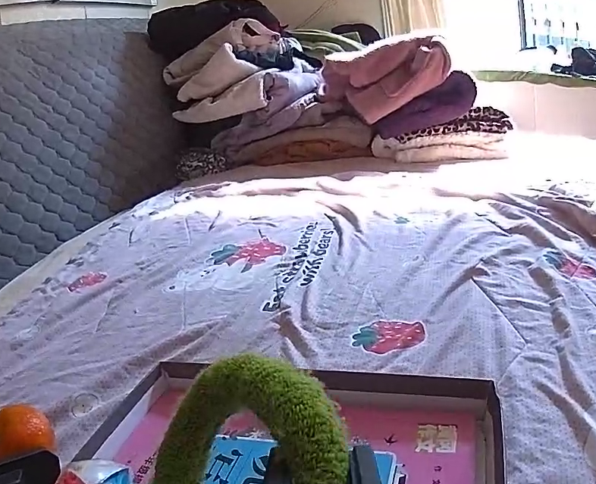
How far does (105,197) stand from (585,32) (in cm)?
330.2

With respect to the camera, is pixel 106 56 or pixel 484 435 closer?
pixel 484 435

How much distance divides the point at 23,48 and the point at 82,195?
0.425 m

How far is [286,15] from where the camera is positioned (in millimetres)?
2626

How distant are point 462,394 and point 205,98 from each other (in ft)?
4.037

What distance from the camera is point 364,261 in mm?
609

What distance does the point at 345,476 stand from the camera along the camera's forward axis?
9.5 cm

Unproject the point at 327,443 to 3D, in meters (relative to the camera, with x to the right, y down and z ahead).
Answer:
(0.006, 0.046, 0.099)

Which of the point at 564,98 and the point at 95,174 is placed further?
the point at 564,98

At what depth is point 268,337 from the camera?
19.04 inches

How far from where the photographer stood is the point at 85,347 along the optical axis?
509 millimetres

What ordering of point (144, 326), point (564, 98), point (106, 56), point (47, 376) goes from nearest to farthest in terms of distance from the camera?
point (47, 376)
point (144, 326)
point (106, 56)
point (564, 98)

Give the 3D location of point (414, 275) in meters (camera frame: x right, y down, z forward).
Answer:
(0.142, 0.039, 0.560)

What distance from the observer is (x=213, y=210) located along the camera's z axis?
0.909 metres

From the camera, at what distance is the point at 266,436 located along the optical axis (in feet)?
1.115

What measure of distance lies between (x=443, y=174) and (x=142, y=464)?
819mm

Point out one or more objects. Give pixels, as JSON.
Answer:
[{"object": "fuzzy green ring", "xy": [253, 463]}]

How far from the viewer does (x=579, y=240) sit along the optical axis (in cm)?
58.5
